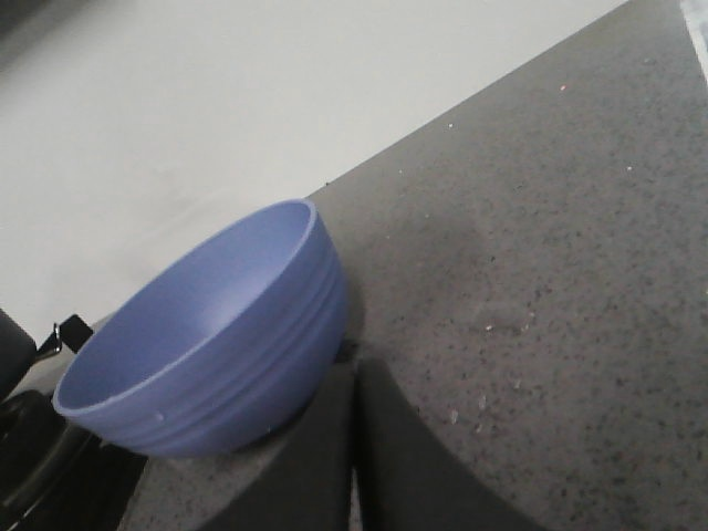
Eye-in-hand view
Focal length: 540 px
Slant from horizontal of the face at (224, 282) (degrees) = 74
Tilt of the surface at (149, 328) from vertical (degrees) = 15
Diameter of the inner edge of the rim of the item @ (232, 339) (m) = 0.155
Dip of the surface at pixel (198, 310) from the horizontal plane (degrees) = 73
